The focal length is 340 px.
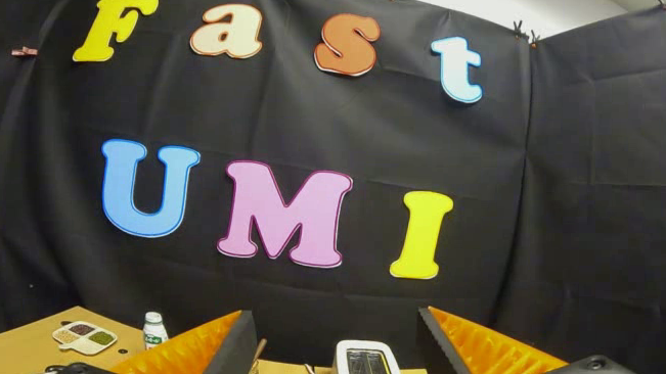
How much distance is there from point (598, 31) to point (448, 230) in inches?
43.43

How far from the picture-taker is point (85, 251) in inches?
33.06

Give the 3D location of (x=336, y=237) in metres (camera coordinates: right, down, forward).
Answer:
(0.009, 0.175, 0.987)

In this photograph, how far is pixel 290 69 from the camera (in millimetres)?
1024

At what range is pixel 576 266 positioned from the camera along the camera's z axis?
79.7cm

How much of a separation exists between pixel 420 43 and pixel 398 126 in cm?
40.7

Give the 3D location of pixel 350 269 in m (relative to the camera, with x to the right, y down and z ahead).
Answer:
(0.053, 0.288, 0.981)

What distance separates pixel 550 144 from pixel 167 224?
1355 millimetres

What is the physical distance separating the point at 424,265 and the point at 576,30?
1.27 m

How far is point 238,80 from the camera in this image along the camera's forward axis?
1.01 meters

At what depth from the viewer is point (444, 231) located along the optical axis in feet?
3.34

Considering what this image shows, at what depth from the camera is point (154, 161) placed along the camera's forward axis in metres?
0.93

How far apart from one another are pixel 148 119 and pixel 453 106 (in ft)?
3.40

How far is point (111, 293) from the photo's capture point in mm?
870

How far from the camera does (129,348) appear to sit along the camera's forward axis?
0.68 meters

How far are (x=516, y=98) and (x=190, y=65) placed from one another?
122.1 centimetres

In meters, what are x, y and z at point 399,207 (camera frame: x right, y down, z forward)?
(0.208, 0.076, 1.013)

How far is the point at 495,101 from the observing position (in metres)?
1.09

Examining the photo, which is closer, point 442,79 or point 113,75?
point 113,75

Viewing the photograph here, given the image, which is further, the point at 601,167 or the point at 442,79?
the point at 442,79
